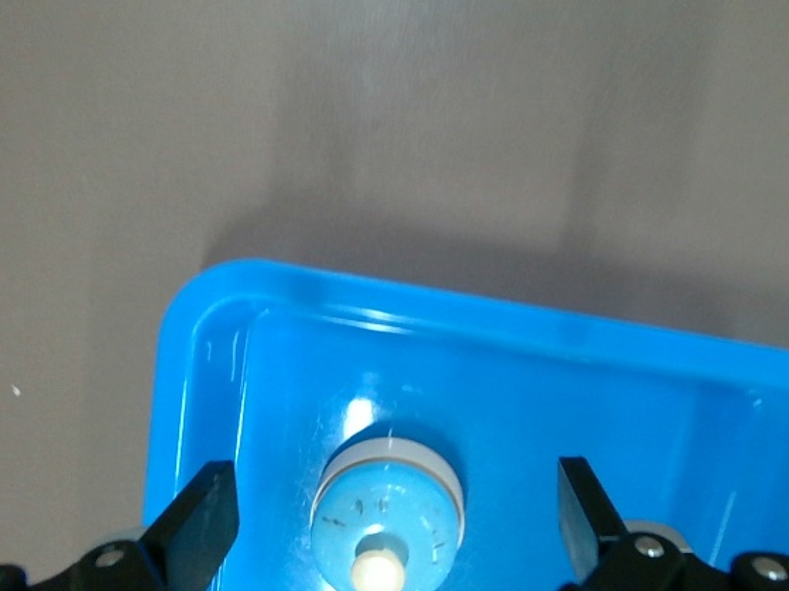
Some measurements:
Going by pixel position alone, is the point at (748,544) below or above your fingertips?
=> below
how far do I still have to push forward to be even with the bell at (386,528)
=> ~3.3 cm
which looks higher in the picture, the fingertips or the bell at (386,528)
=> the fingertips
